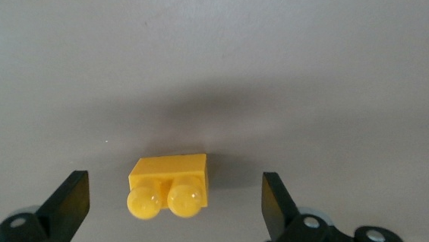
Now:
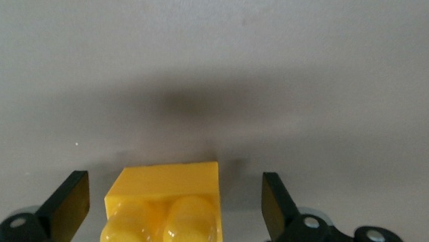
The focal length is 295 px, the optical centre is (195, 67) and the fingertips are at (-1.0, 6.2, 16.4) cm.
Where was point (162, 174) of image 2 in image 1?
[166, 162]
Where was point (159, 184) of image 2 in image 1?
[164, 168]
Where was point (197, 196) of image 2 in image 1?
[190, 175]
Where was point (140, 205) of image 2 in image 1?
[152, 181]
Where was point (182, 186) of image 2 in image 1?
[180, 169]
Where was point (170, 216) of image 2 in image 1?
[171, 188]
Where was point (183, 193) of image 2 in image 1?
[180, 173]
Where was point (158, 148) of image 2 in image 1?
[164, 144]
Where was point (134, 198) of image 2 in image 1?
[147, 176]
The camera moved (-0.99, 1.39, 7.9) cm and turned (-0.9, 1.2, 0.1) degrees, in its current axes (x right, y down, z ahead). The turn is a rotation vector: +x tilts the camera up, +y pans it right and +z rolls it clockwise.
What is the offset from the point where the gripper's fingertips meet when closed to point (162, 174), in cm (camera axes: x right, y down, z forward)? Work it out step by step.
Match in image 1: (166, 162)
Lens distortion: small
Corrected for the turn = (166, 162) rotated by (0.9, -1.2, -0.1) degrees = (160, 157)
Shift in y = 157 - 174 = -17 px
Pixels from centre = 157 - 67 = 90 px
Depth = (focal length * move down - pixels from centre * move ahead) / shift = (295 * 1.39 - 90 * 7.9) / (-17) = (410.05 - 711) / (-17) = -300.95 / (-17) = 17.7 cm
Right of the camera = (x - centre x) * depth / focal length = (162 - 195) * 17.7 / 295 = -2.0 cm
Down from the camera = (y - centre y) * depth / focal length = (174 - 67) * 17.7 / 295 = 6.4 cm
From the fingertips = (right, down, depth) - fingertips = (-2.0, 6.4, 17.7) - (-1.0, 6.2, 16.4) = (-1.0, 0.2, 1.3) cm
Is that point where the fingertips would close? maybe
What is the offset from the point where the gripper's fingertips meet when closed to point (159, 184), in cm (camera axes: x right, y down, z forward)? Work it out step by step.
Match in image 1: (164, 168)
Lens distortion: small
Corrected for the turn = (164, 168) rotated by (0.9, -1.2, -0.1) degrees = (158, 163)
Shift in y = 163 - 184 = -21 px
Pixels from centre = 163 - 67 = 96 px
Depth = (focal length * move down - pixels from centre * move ahead) / shift = (295 * 1.39 - 96 * 7.9) / (-21) = (410.05 - 758.4) / (-21) = -348.35 / (-21) = 16.6 cm
Right of the camera = (x - centre x) * depth / focal length = (159 - 195) * 16.6 / 295 = -2.0 cm
Down from the camera = (y - centre y) * depth / focal length = (184 - 67) * 16.6 / 295 = 6.6 cm
From the fingertips = (right, down, depth) - fingertips = (-2.0, 6.6, 16.6) - (-1.0, 6.2, 16.4) = (-1.0, 0.4, 0.2) cm
Is that point where the fingertips would close? yes
